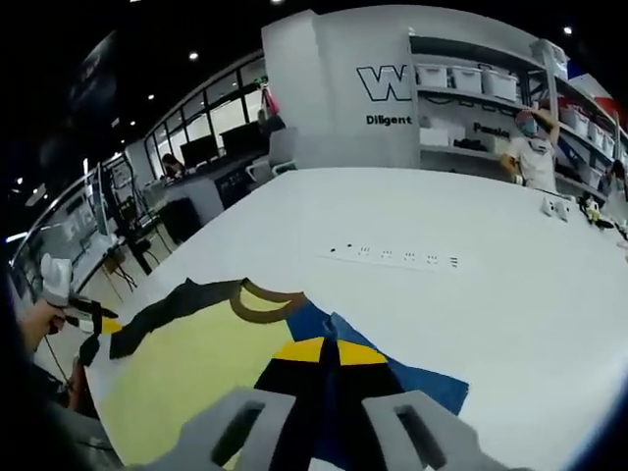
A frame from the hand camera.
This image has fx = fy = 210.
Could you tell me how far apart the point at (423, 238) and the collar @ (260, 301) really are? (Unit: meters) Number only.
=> 0.324
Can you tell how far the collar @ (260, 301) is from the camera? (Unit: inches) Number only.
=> 12.0
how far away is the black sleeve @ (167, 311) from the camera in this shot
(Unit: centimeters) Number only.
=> 29.8
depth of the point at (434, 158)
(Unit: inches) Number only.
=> 74.1
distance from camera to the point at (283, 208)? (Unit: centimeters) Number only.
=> 60.5
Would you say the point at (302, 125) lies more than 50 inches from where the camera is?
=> Yes.
